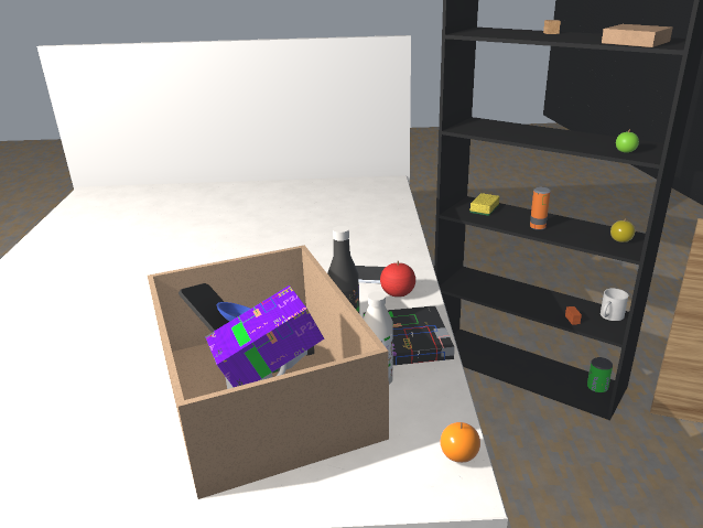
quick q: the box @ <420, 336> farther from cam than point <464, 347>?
no
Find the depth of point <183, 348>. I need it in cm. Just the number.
122.6
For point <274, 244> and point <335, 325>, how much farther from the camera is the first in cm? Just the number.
54.1
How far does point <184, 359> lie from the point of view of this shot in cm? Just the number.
119.3
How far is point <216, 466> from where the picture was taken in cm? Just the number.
87.8
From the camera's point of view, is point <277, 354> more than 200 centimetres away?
no
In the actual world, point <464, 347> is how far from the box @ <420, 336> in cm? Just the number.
137.5
